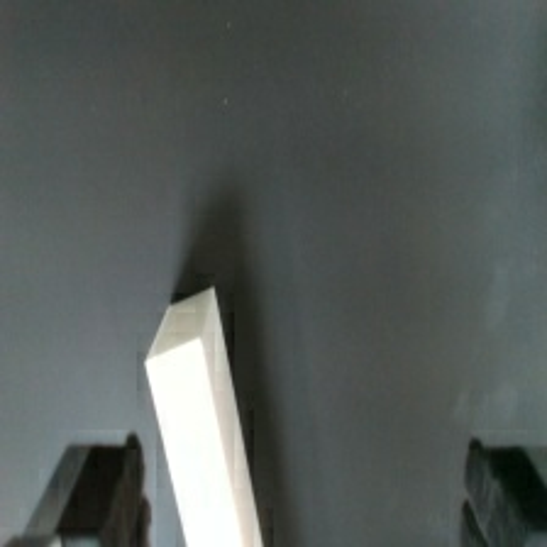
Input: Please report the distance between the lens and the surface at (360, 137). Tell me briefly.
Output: 15.3 centimeters.
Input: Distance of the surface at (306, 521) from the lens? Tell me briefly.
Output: Estimated at 18.3 centimeters.
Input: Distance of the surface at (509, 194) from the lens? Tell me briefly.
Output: It's about 15.6 centimeters away.
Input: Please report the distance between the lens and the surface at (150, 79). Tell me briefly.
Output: Somewhere near 14.9 centimeters.
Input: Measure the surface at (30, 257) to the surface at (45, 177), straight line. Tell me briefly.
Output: ~2.1 centimeters
